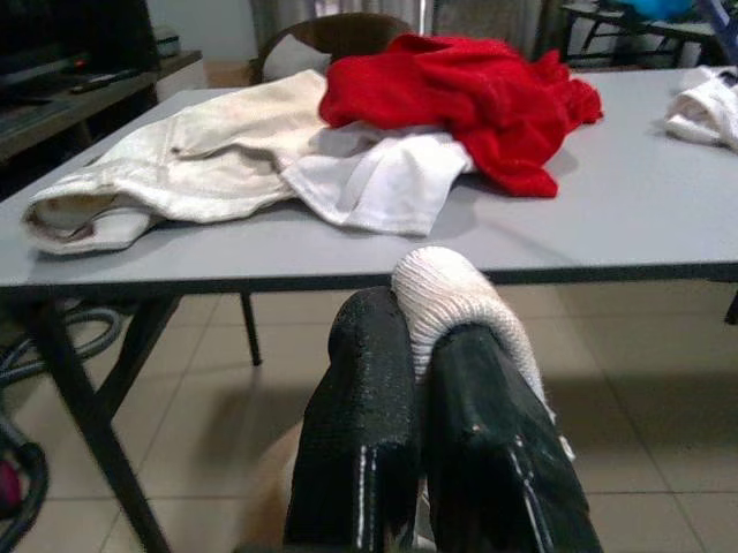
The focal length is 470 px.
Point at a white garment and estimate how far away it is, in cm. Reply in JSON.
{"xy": [373, 179], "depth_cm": 39.7}
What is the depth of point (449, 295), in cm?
7.7
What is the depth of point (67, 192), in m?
0.341
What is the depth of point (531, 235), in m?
0.374
